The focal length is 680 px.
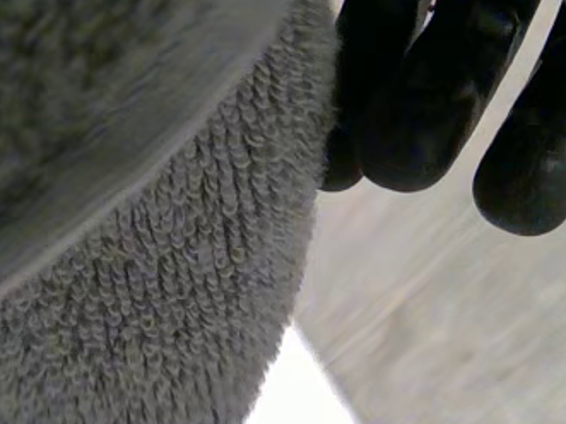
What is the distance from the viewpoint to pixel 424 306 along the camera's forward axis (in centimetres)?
70.4

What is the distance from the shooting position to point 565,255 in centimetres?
62.5

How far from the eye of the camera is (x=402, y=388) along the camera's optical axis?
707mm

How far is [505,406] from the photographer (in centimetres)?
63.9

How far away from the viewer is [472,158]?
2.279 ft

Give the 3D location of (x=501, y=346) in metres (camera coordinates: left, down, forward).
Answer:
(-0.216, 0.132, 0.650)

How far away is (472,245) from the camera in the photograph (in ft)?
2.237

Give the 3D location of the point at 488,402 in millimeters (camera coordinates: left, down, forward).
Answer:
(-203, 189, 650)

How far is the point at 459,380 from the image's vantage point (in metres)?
0.670

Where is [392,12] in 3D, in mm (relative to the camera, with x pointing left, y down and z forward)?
(-22, -40, 136)

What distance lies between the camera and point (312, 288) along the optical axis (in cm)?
79.1

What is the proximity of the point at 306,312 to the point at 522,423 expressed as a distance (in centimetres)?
27.3

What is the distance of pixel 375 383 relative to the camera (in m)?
0.728
